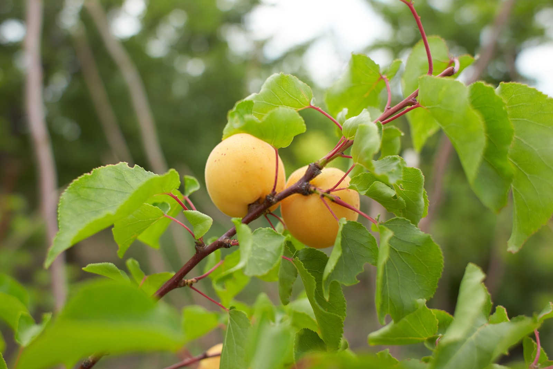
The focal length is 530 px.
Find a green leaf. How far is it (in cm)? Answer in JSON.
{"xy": [104, 201], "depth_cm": 24.6}
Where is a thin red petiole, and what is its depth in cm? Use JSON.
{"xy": [353, 209], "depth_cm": 27.1}
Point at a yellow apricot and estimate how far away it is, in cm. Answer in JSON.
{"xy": [242, 173], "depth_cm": 28.0}
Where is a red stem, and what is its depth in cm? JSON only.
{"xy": [276, 171], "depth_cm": 28.5}
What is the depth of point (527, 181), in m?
0.26
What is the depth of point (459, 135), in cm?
22.9
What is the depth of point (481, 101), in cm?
24.3
